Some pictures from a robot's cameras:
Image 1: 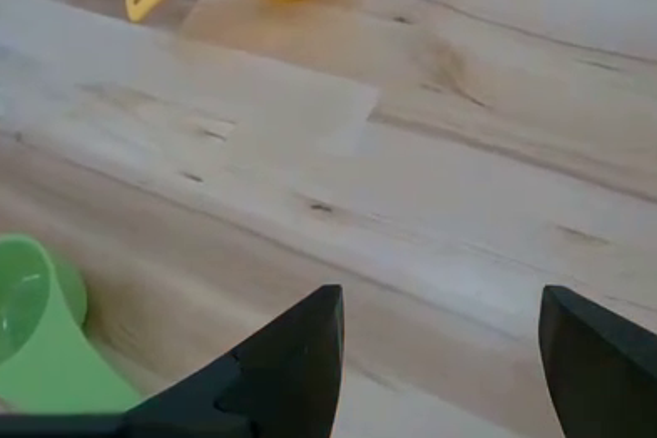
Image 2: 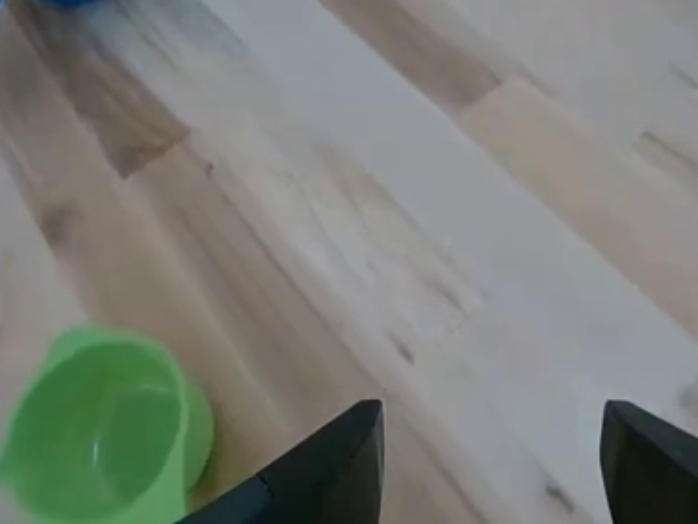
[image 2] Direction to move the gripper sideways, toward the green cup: left.
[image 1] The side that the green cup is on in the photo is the left.
